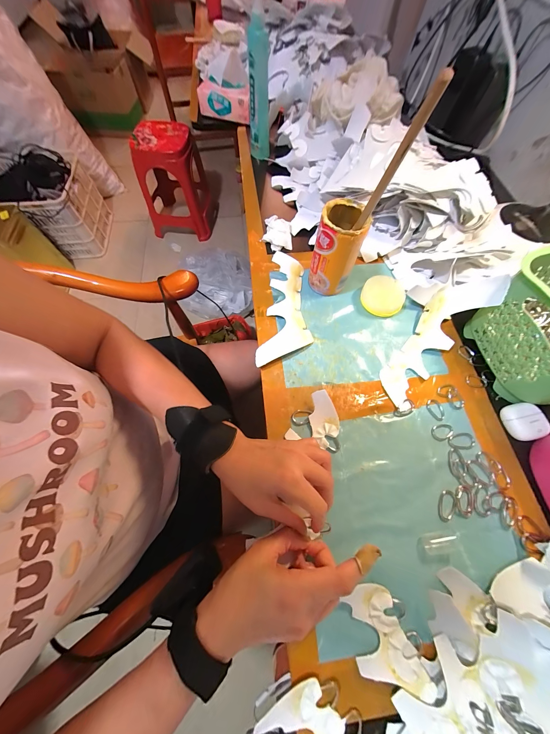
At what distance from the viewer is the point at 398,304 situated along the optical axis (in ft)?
1.20

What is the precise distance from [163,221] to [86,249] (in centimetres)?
41.9

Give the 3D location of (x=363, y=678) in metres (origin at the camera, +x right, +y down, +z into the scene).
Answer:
(0.085, 0.300, 0.228)

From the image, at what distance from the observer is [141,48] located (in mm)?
1287

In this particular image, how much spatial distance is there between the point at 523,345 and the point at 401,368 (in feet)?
0.43

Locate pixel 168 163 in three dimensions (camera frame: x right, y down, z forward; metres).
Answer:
(-0.462, -0.881, 1.027)

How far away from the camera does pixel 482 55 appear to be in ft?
1.37

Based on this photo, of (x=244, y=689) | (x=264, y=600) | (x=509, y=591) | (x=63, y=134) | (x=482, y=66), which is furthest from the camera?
(x=63, y=134)

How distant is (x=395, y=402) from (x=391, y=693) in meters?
0.28

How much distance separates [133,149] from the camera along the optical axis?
996 millimetres

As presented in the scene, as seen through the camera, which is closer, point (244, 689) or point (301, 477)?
point (301, 477)

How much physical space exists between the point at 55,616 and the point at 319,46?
3.175 ft

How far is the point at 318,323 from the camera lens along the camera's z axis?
38.6 centimetres

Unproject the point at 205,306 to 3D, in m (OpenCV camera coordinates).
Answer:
(-0.348, -0.303, 1.191)

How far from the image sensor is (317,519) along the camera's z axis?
0.23m

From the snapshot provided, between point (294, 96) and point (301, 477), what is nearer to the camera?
point (301, 477)

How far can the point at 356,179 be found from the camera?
0.39 m

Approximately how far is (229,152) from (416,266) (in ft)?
5.79

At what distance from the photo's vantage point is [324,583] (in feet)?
0.64

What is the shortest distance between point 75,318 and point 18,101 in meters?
1.43

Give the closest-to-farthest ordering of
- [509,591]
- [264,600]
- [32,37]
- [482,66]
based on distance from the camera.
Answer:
1. [264,600]
2. [509,591]
3. [482,66]
4. [32,37]

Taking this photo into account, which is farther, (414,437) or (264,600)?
(414,437)

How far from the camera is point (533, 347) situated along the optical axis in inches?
10.68
